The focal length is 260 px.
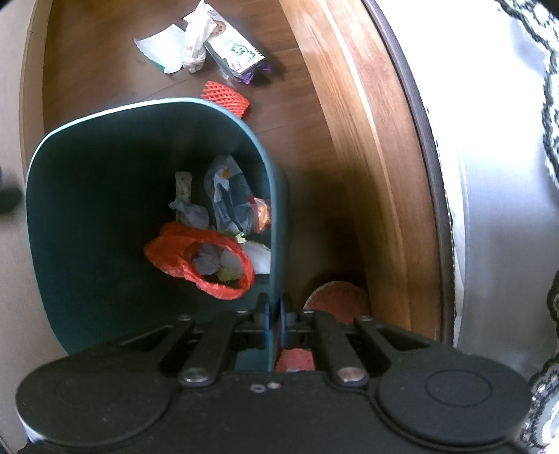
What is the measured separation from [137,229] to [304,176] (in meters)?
0.230

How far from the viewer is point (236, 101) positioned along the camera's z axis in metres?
0.336

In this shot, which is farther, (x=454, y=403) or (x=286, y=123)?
(x=286, y=123)

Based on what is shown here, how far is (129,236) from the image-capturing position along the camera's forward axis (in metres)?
0.250

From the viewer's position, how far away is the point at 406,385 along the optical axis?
47 millimetres

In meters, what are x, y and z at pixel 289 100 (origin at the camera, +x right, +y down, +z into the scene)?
(0.014, -0.181, 0.345)

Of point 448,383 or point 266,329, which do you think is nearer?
point 448,383

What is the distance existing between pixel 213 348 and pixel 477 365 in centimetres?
7.6

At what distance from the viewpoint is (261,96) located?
0.346 metres

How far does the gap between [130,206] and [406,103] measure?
0.267 metres

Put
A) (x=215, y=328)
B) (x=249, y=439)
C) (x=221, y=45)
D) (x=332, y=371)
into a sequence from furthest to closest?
(x=221, y=45) → (x=215, y=328) → (x=332, y=371) → (x=249, y=439)

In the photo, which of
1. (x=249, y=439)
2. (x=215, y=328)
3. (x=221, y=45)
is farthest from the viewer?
(x=221, y=45)

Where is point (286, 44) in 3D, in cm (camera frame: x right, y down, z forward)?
(1.1, -27.9, 33.0)

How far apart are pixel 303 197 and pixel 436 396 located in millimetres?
338

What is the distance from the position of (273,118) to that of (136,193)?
0.210 meters

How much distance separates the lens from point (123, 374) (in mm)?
48

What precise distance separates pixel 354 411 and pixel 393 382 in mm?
13

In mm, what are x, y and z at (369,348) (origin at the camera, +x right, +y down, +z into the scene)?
(29, 39, 74)

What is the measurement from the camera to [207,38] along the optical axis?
0.297m

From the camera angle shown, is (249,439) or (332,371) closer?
(249,439)

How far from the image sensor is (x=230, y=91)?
336 mm

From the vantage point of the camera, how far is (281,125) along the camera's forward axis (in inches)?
13.83

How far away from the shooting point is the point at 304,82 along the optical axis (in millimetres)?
340
